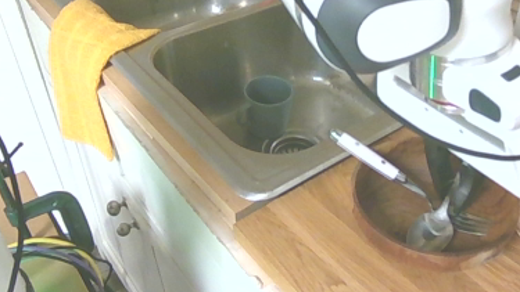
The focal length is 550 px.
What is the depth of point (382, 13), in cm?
36.8
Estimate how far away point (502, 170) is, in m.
0.47
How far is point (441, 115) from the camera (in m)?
0.51
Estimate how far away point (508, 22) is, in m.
0.43
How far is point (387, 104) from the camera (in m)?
0.58
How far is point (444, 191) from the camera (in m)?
0.59
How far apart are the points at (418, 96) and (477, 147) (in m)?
0.08
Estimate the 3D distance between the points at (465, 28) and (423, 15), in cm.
5.7
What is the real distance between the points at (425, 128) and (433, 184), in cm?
8.2
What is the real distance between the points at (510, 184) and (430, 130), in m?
0.10
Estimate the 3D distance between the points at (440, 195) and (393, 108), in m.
0.11
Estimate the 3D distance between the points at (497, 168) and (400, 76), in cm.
13.1
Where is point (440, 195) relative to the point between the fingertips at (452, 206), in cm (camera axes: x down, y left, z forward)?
-1.3, 1.5, -0.4
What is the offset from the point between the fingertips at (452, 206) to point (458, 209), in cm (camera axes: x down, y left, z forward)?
-0.2, 0.2, -2.7
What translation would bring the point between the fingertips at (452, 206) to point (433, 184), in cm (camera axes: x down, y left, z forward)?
-2.5, 2.3, -0.6
